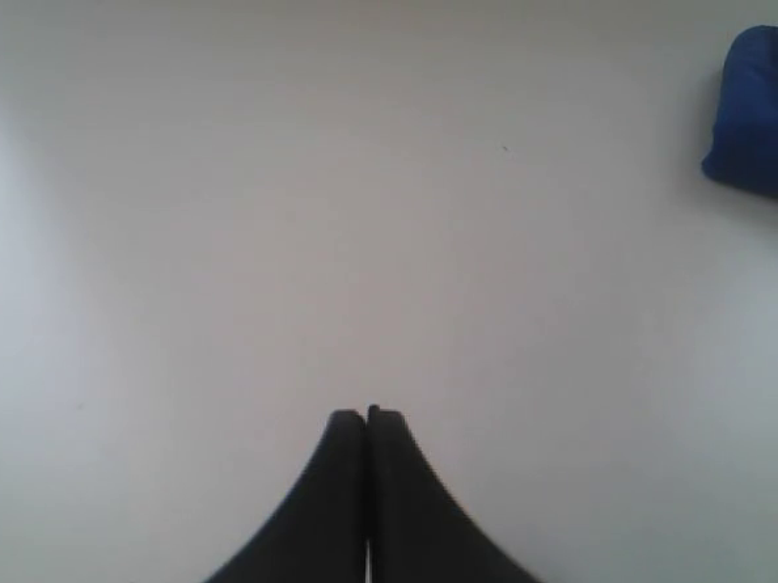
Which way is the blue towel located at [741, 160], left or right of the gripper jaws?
right
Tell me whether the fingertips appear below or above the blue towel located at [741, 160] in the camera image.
below
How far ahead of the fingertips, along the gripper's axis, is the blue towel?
9.4 in
